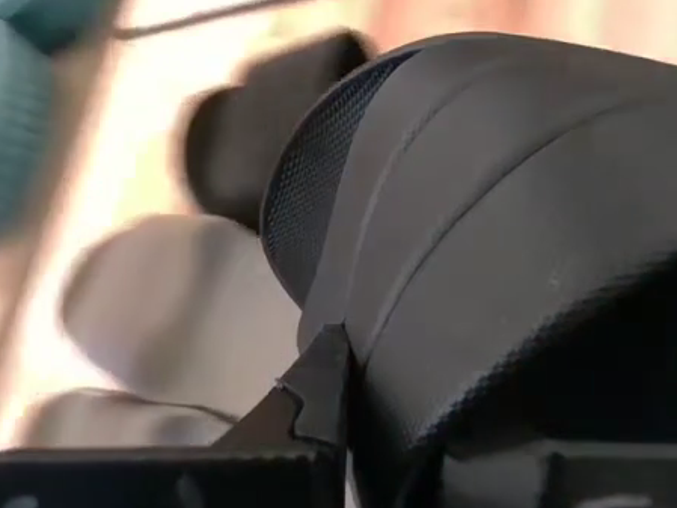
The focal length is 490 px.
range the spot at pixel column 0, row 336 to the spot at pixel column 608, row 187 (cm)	42.4
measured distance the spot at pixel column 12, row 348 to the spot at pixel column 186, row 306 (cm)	20.4
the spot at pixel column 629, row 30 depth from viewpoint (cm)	26.4
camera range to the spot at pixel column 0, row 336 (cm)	36.1
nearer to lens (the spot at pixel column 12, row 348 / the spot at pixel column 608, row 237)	spot at pixel column 608, row 237
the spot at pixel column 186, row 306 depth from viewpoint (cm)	24.5
